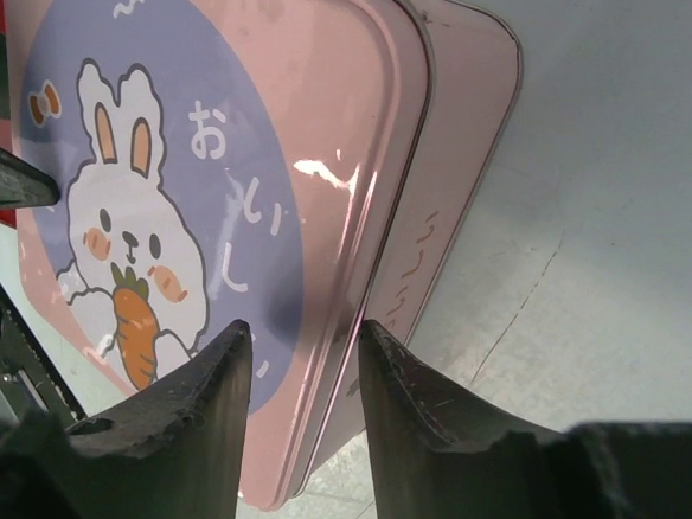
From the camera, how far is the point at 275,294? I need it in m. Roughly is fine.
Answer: 0.14
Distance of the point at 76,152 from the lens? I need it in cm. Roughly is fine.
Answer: 19
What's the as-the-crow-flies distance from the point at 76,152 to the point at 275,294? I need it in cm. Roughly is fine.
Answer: 11
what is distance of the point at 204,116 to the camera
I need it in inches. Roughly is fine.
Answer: 6
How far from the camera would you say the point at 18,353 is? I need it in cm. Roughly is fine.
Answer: 46
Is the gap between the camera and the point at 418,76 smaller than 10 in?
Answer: Yes.
